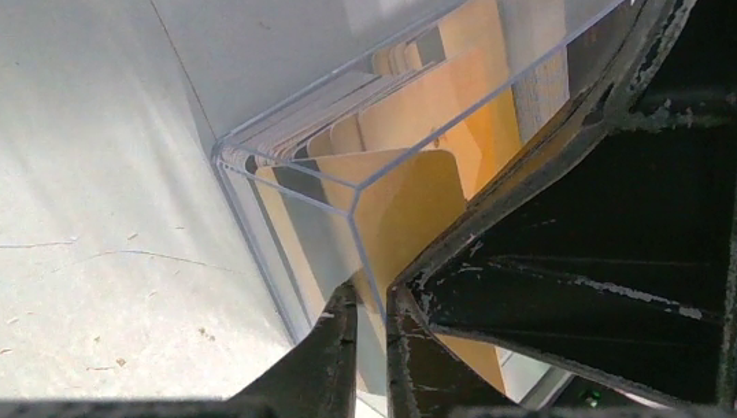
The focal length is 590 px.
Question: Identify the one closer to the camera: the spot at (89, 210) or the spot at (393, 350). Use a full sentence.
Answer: Comparing the spot at (89, 210) and the spot at (393, 350), the smaller distance from the camera belongs to the spot at (393, 350).

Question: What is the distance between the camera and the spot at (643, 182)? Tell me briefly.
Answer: The depth of the spot at (643, 182) is 11.0cm.

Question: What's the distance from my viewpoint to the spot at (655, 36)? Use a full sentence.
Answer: In this image, the depth of the spot at (655, 36) is roughly 9.0cm.

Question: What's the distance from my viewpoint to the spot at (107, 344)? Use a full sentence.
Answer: The spot at (107, 344) has a depth from the camera of 16.1cm.

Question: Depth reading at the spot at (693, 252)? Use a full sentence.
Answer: By my estimate, the spot at (693, 252) is 11.3cm from the camera.

